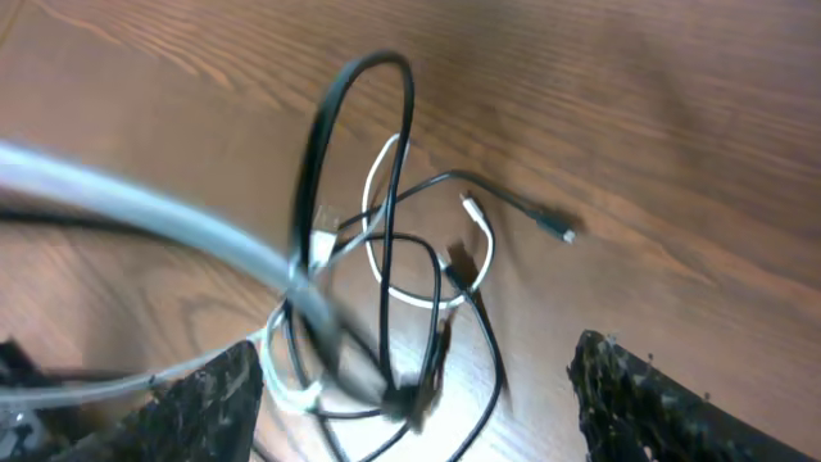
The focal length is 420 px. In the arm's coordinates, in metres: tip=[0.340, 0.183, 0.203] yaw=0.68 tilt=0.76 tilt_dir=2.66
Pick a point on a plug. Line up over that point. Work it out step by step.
Plug: pixel (554, 231)
Spot straight below the gripper: (517, 354)
Gap right in the picture ≈ 0.031 m
Gap up in the picture ≈ 0.083 m
Picture right, in the arm's axes = (cos(yaw), sin(yaw)) = (cos(0.68), sin(0.68)) = (0.778, 0.629)
Picture up, in the arm's axes = (-sin(yaw), cos(yaw)) = (-0.629, 0.778)
Move = gap right × picture right + gap up × picture up = 0.031 × (0.778, 0.629) + 0.083 × (-0.629, 0.778) = (-0.028, 0.084) m
Goal = tip + move = (0.340, 0.183) + (-0.028, 0.084) = (0.312, 0.267) m
Distance to move = √((-0.028)² + 0.084²) = 0.089 m
Lined up already (within 0.02 m)? 0.089 ≥ 0.02, so no
